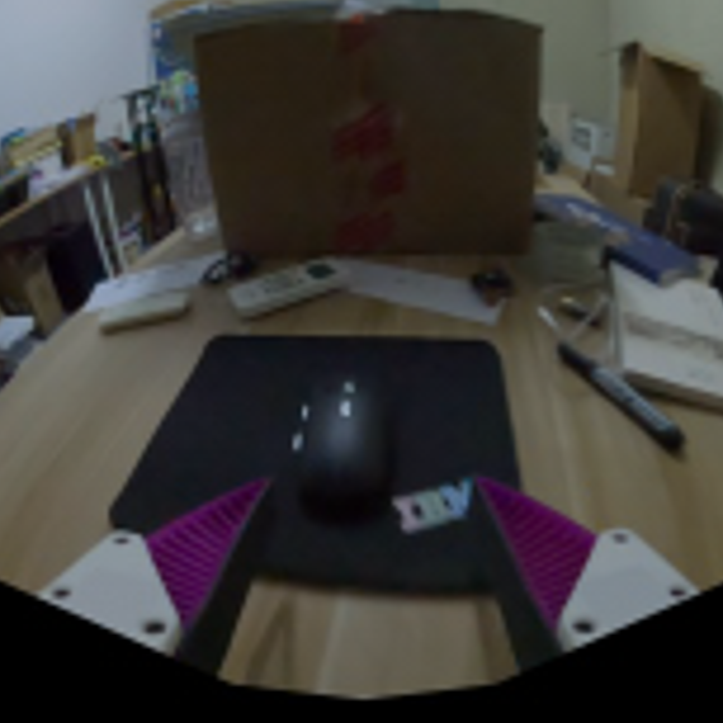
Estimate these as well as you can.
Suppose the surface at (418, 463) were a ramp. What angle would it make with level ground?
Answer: 0 degrees
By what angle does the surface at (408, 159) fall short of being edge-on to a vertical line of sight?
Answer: 1 degree
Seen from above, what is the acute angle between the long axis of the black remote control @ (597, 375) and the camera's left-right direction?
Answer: 66 degrees
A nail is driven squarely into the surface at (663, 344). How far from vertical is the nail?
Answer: 1 degree
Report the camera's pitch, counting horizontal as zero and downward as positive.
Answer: 38 degrees
